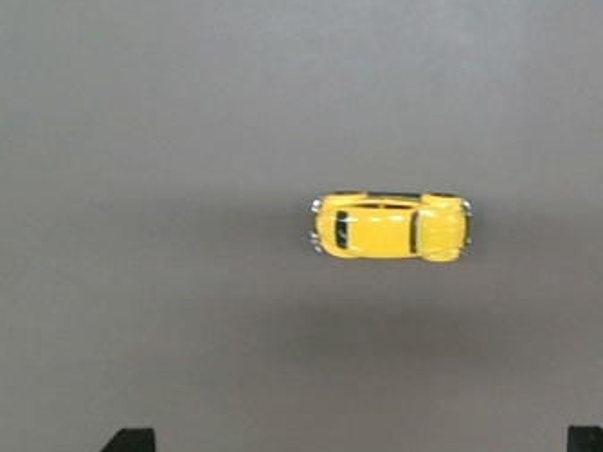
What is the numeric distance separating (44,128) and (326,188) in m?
0.207

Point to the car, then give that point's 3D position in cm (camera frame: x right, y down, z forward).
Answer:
(389, 224), at (5.8, -0.1, 45.0)

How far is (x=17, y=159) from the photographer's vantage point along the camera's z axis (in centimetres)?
53.6

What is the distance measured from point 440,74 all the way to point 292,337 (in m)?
0.223

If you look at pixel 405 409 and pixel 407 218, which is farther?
pixel 405 409

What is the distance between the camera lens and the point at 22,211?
0.544 m

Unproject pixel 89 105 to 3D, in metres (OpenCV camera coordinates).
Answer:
(-0.149, -0.087, 0.518)

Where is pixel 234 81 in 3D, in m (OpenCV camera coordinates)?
(-0.045, -0.102, 0.498)

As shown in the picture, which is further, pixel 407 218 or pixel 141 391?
pixel 141 391

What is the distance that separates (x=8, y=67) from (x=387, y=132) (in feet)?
0.894

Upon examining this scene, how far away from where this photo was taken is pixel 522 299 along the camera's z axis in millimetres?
502

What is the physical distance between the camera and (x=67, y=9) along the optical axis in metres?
0.504

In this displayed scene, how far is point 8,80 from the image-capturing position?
0.523 metres

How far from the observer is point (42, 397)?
0.575 m

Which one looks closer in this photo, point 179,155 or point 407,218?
point 407,218

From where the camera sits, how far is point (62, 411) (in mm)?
575

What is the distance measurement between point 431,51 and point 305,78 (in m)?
0.090

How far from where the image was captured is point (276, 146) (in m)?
0.504
